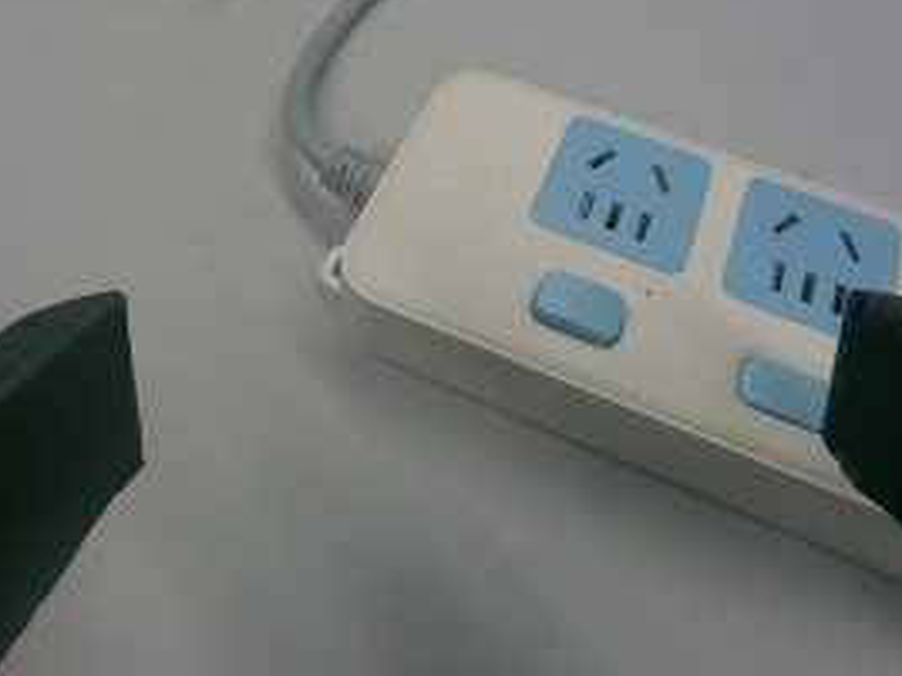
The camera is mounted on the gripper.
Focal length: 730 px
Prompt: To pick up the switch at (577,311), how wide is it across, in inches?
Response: About 0.5 in.

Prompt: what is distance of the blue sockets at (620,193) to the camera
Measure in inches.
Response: It's roughly 6.4 in from the lens.

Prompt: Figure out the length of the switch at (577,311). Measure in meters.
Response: It measures roughly 0.019 m.

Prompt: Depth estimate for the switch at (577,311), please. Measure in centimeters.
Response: It's 14.6 cm away.

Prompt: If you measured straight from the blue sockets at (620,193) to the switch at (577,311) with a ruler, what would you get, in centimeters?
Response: roughly 3.4 cm

